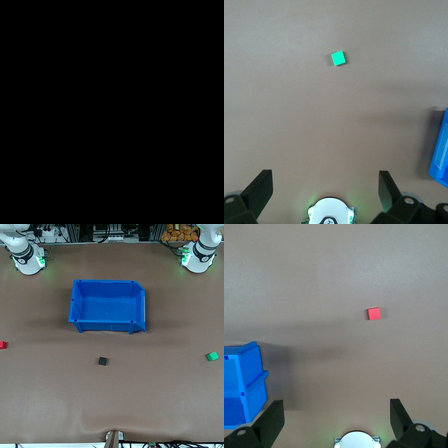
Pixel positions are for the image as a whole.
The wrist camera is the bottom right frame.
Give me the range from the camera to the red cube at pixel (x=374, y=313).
approx. 57.1 cm
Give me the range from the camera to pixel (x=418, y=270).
approx. 54.9 cm
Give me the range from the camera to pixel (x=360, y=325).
approx. 61.4 cm
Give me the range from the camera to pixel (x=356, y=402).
approx. 68.7 cm
